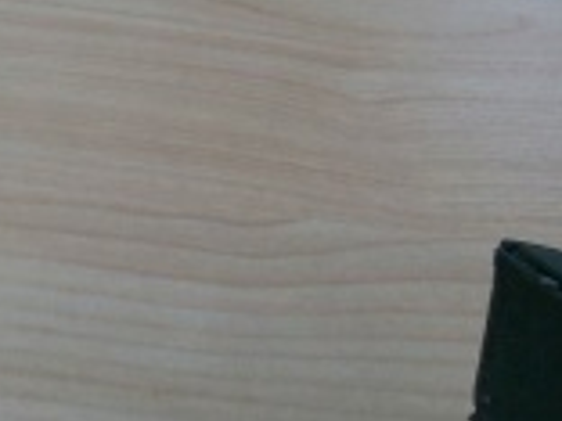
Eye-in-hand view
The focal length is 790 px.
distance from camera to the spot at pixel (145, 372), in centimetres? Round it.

I'd estimate 16 centimetres.

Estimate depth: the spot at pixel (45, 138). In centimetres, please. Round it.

Roughly 20 centimetres.

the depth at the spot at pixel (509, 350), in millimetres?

93 millimetres, roughly.

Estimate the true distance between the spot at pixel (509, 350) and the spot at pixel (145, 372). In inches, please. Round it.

Best guess: 3 inches.

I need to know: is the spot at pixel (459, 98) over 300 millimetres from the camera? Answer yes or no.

No.

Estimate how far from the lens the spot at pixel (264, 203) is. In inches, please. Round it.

About 8 inches from the camera.

